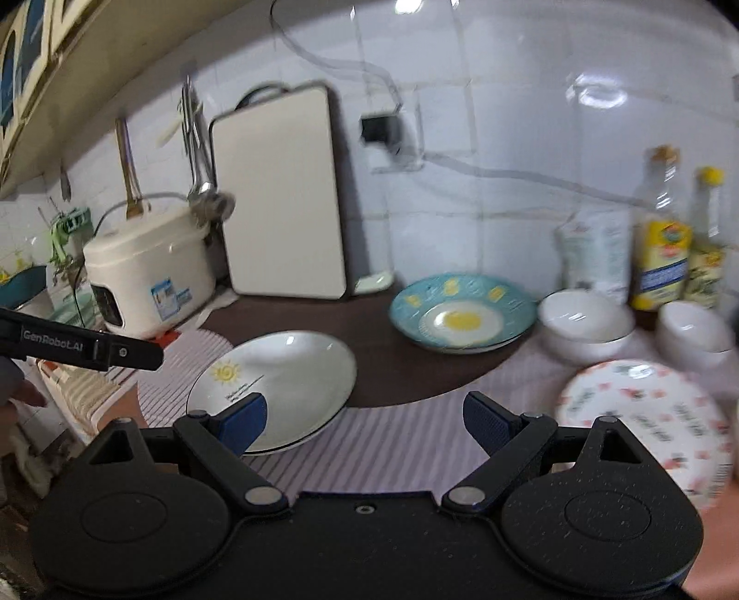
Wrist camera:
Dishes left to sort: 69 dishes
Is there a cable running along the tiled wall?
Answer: Yes, a cable runs along the tiled wall.
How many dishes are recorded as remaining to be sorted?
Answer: There are 69 dishes remaining to be sorted.
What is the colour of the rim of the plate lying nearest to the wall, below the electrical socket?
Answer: The rim of that plate is blue-green.
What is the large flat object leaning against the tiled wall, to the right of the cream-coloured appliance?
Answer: A cutting board
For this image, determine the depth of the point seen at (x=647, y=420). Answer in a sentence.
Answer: The depth at the point seen at (x=647, y=420) is 9.4 inches.
